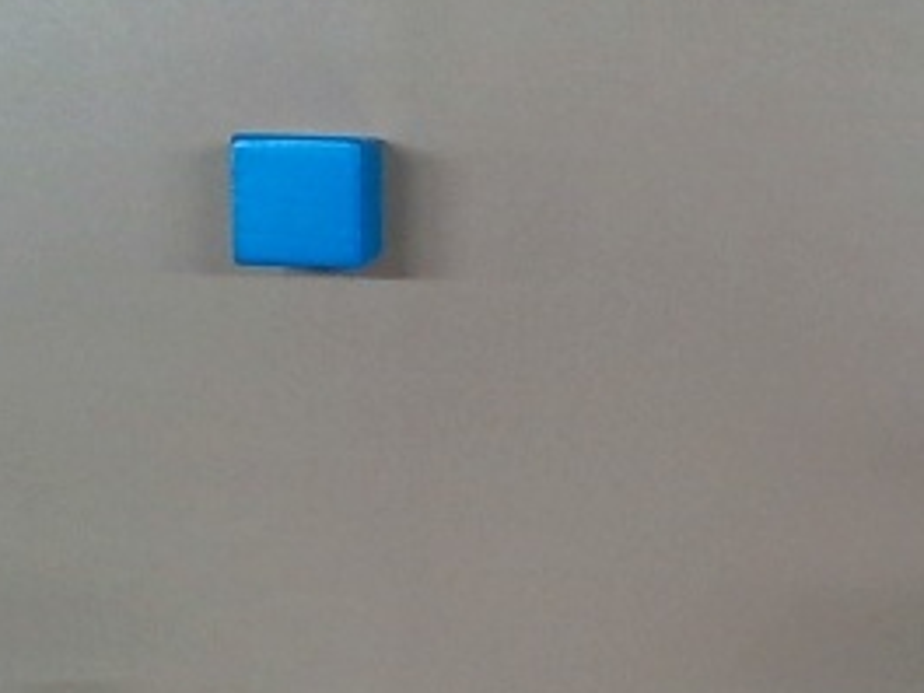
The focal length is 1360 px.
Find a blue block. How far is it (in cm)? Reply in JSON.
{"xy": [306, 190], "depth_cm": 51.3}
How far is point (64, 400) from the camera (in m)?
0.58
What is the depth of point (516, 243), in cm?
56.5
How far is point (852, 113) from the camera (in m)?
0.55
